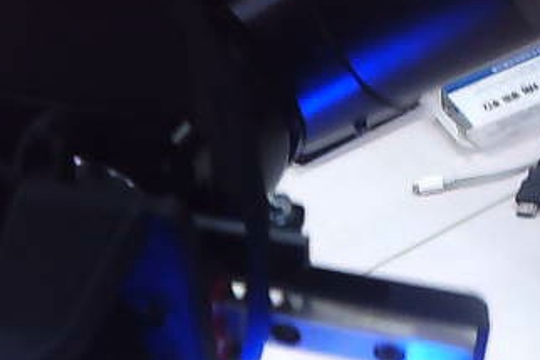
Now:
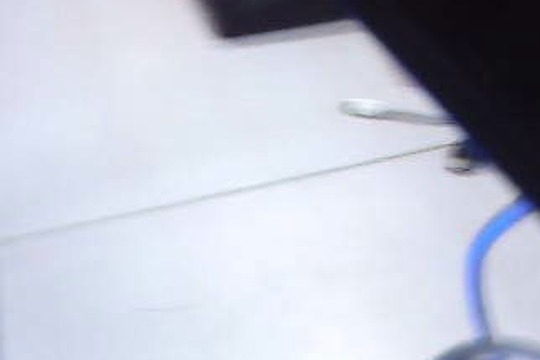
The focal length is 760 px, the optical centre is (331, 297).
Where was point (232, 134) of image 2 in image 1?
[323, 241]
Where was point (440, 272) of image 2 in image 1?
[527, 309]
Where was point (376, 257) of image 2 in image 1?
hidden
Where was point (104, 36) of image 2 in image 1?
hidden
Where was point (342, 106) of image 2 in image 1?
[414, 188]
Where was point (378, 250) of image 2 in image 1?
hidden
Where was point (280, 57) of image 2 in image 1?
[354, 163]
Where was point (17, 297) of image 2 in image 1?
out of view
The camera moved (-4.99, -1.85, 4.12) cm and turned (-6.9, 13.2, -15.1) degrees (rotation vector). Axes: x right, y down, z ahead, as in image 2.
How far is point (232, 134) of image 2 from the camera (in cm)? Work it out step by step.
In image 1: (323, 241)
Lens distortion: small
Without the rotation = (323, 241) rotated by (6.9, -13.2, 15.1) degrees = (173, 122)
Disparity in x = 173 - 232 = -59 px
Pixels from centre = 173 - 331 = -158 px
Depth = (focal length * move right - pixels from centre * move ahead) / disparity = (760 * (-4.99) - (-158) * 4.12) / (-59) = (-3792.4 - (-650.96)) / (-59) = -3141.44 / (-59) = 53.2 cm
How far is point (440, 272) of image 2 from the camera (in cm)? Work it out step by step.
In image 1: (527, 309)
Lens distortion: small
Without the rotation = (527, 309) rotated by (6.9, -13.2, 15.1) degrees = (352, 246)
Disparity in x = 352 - 440 = -88 px
Pixels from centre = 352 - 331 = 21 px
Depth = (focal length * move right - pixels from centre * move ahead) / disparity = (760 * (-4.99) - 21 * 4.12) / (-88) = (-3792.4 - 86.52) / (-88) = -3878.92 / (-88) = 44.1 cm
